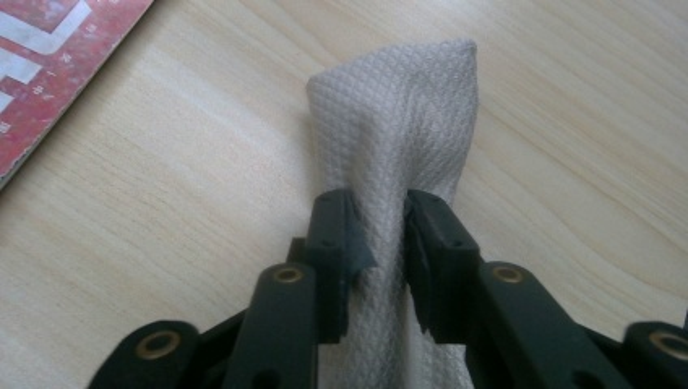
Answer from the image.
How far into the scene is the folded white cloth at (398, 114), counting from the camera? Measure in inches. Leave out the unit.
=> 3.6
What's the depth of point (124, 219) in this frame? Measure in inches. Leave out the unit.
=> 4.3
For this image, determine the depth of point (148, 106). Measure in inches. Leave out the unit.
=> 4.7
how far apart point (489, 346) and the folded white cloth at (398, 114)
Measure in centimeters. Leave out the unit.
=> 5.6
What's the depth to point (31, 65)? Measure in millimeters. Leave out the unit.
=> 115
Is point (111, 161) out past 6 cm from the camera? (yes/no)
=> Yes.
